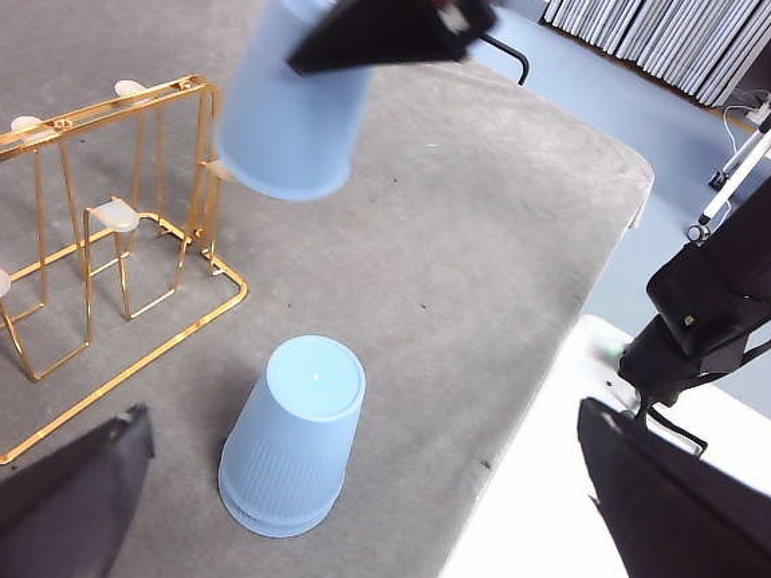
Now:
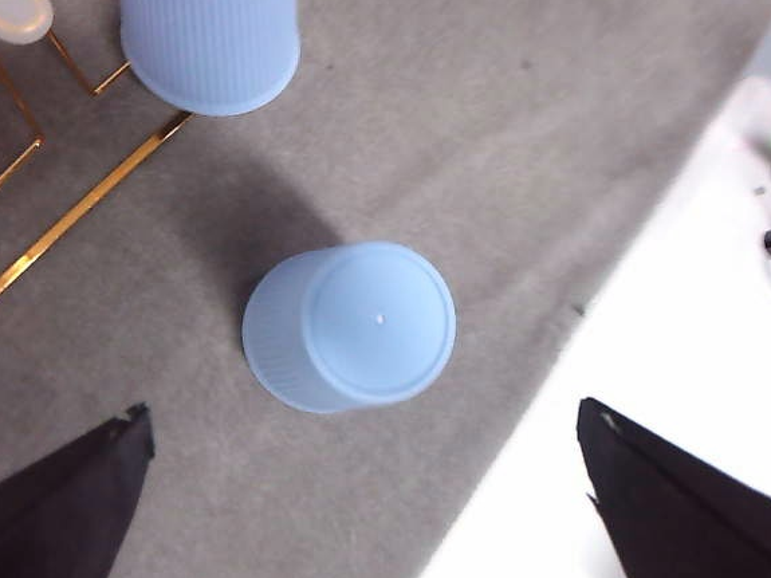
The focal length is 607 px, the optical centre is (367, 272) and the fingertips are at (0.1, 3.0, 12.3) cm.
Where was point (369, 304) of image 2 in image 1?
[308, 368]
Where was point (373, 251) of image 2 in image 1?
[310, 342]
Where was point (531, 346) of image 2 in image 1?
[451, 491]
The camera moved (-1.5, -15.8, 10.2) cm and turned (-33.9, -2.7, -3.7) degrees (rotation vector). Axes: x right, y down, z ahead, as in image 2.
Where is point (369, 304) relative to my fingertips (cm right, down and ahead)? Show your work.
Match in image 1: (308, 368)
Lens distortion: small
With the camera's turn undone = (308, 368) rotated by (33.9, 2.7, 3.7) degrees = (340, -13)
Shift in y = -13 − 304 = -317 px
Pixels from centre = -13 − 272 = -285 px
Depth = (focal length × move down − pixels from centre × move ahead) ÷ shift = (607 × (-15.8) − (-285) × 10.2) ÷ (-317) = (-9590.6 − (-2907)) ÷ (-317) = -6683.6 ÷ (-317) = 21.1 cm
Right of the camera = (x − centre x) × depth ÷ focal length = (369 − 367) × 21.1 ÷ 607 = 0.1 cm
Down from the camera = (y − centre y) × depth ÷ focal length = (304 − 272) × 21.1 ÷ 607 = 1.1 cm
From the fingertips = (right, down, depth) − fingertips = (0.1, 1.1, 21.1) − (0.1, 3.0, 12.3) = (0.0, -1.9, 8.8) cm
If I closed now, would that point be between the fingertips? no
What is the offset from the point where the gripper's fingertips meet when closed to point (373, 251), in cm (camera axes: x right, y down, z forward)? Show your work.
Match in image 1: (310, 342)
Lens distortion: small
With the camera's turn undone = (310, 342) rotated by (33.9, 2.7, 3.7) degrees = (343, -45)
Shift in y = -45 − 251 = -296 px
Pixels from centre = -45 − 272 = -317 px
Depth = (focal length × move down − pixels from centre × move ahead) ÷ shift = (607 × (-15.8) − (-317) × 10.2) ÷ (-296) = (-9590.6 − (-3233.4)) ÷ (-296) = -6357.2 ÷ (-296) = 21.5 cm
Right of the camera = (x − centre x) × depth ÷ focal length = (373 − 367) × 21.5 ÷ 607 = 0.2 cm
Down from the camera = (y − centre y) × depth ÷ focal length = (251 − 272) × 21.5 ÷ 607 = -0.7 cm
From the fingertips = (right, down, depth) − fingertips = (0.2, -0.7, 21.5) − (0.1, 3.0, 12.3) = (0.1, -3.7, 9.2) cm
If I closed now, would that point be between the fingertips? no
